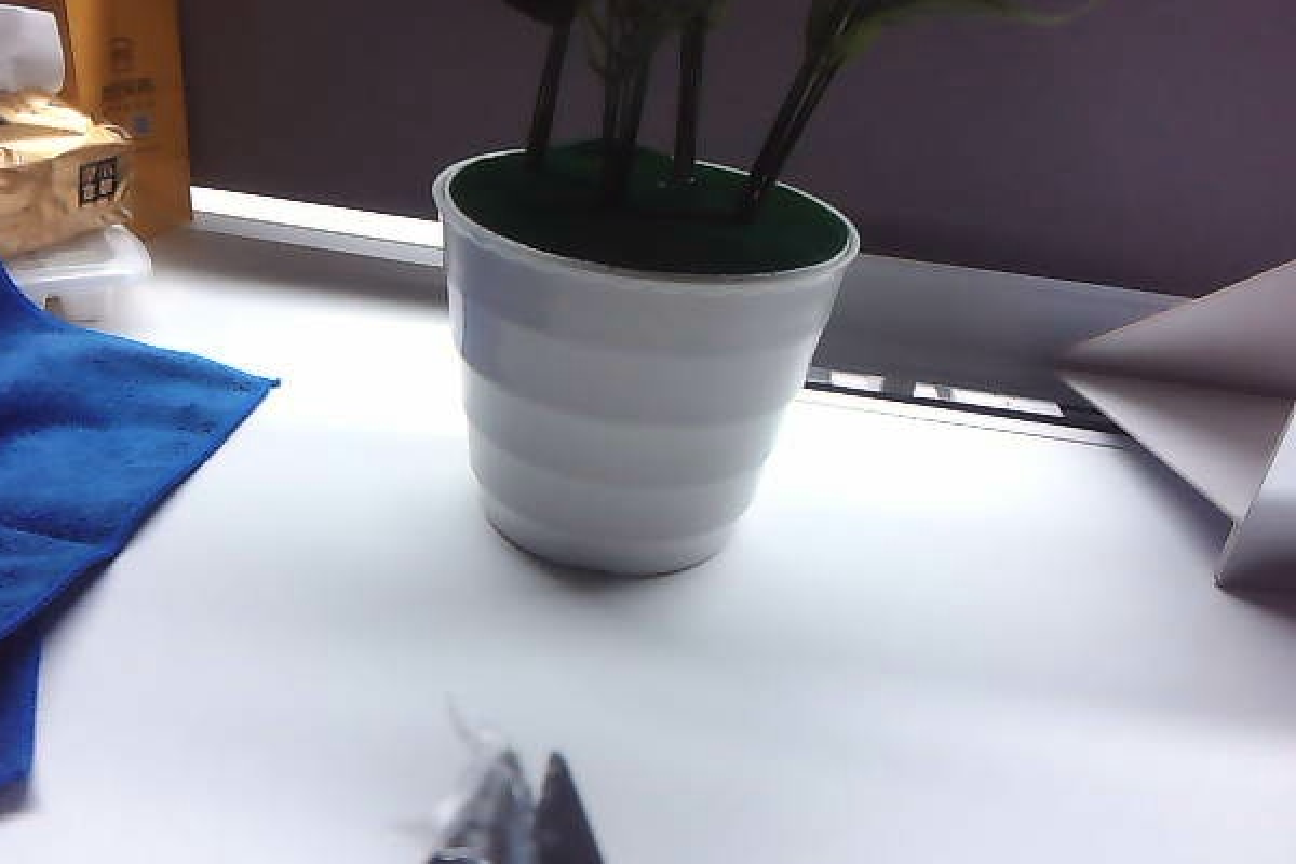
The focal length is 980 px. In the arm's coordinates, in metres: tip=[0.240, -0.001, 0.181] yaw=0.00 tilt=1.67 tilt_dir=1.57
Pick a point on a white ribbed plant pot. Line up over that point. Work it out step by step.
White ribbed plant pot: at (638, 387)
Going straight down, the gripper lands: below the picture
Error right in the picture ≈ 0.017 m
Error up in the picture ≈ 0.236 m
Picture right, in the arm's axes = (cos(yaw), sin(yaw)) = (cos(0.00), sin(0.00)) = (1.000, 0.000)
Picture up, in the arm's axes = (-sin(yaw), cos(yaw)) = (0.000, 1.000)
Move = error right · picture right + error up · picture up = 0.017 · (1.000, 0.000) + 0.236 · (0.000, 1.000) = (0.017, 0.236) m
Target = tip + move = (0.240, -0.001) + (0.017, 0.236) = (0.257, 0.235) m
Length of the move = √(0.017² + 0.236²) = 0.237 m
Lined up before the move (within 0.02 m)? 0.237 ≥ 0.02, so no
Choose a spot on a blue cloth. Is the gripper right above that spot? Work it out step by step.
Blue cloth: at (44, 487)
Going straight down, the gripper lands: below the picture
Error right in the picture ≈ -0.210 m
Error up in the picture ≈ 0.269 m
Picture right, in the arm's axes = (cos(yaw), sin(yaw)) = (cos(0.00), sin(0.00)) = (1.000, 0.000)
Picture up, in the arm's axes = (-sin(yaw), cos(yaw)) = (0.000, 1.000)
Move = error right · picture right + error up · picture up = -0.210 · (1.000, 0.000) + 0.269 · (0.000, 1.000) = (-0.210, 0.269) m
Target = tip + move = (0.240, -0.001) + (-0.210, 0.269) = (0.030, 0.268) m
Length of the move = √((-0.210)² + 0.269²) = 0.341 m
Lined up (within 0.02 m)? 0.341 ≥ 0.02, so no
